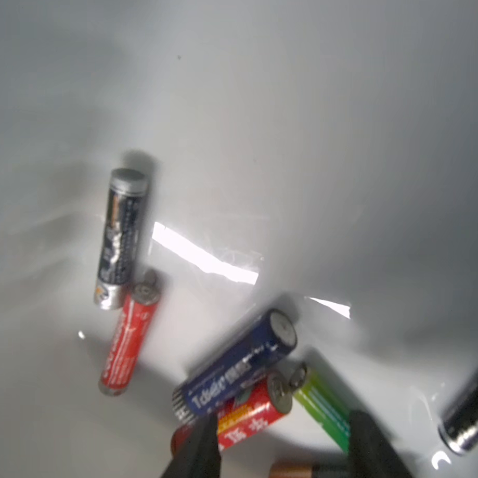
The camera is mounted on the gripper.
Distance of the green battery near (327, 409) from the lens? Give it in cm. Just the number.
11.4
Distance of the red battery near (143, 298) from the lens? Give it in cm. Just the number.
11.3
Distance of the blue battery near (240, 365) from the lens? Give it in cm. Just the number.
11.0
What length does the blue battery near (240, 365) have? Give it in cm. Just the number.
5.2
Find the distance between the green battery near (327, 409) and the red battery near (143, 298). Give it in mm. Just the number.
68
